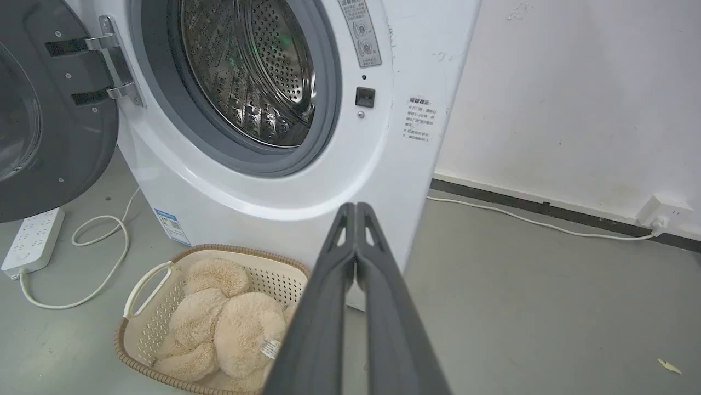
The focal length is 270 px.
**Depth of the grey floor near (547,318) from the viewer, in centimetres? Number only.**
60.6

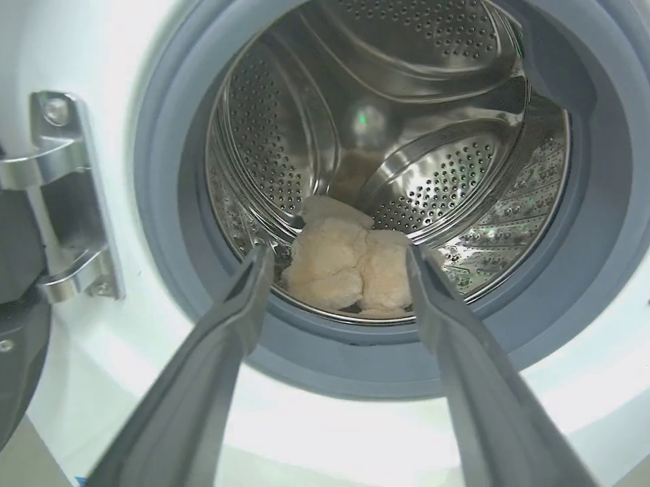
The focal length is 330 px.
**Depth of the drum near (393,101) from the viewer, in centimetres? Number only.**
51.7

